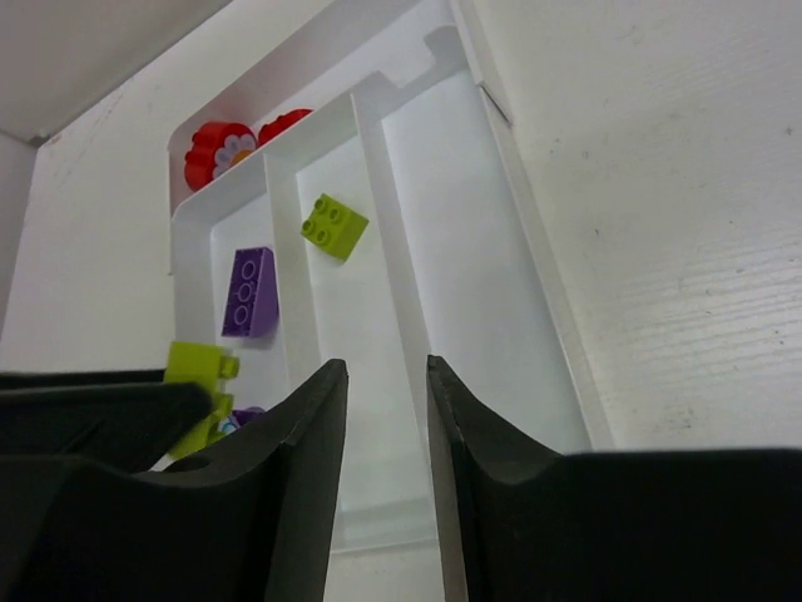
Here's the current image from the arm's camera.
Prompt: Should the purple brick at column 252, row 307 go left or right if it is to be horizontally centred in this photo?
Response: right

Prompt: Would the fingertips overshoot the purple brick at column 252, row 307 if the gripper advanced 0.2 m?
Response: yes

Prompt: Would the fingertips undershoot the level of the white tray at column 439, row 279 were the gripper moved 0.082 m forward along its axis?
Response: yes

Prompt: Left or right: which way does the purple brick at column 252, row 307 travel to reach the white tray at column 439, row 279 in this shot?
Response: right

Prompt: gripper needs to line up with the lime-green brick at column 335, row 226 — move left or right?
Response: left

